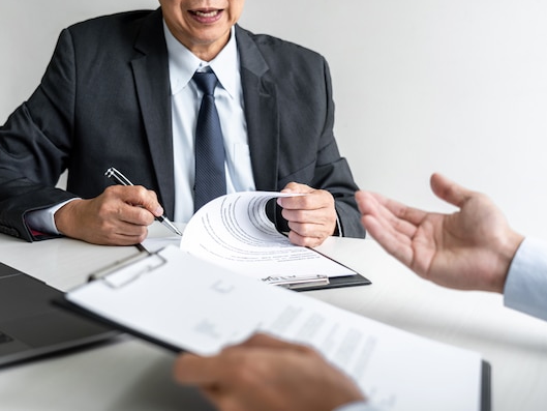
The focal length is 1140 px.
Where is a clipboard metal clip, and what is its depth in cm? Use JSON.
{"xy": [128, 269], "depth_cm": 108.1}
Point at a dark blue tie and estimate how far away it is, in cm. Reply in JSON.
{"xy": [208, 145], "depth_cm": 171.5}
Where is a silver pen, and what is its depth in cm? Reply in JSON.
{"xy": [125, 181], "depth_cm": 166.9}
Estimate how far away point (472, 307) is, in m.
1.281
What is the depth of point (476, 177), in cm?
214.1
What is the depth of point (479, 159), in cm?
213.1
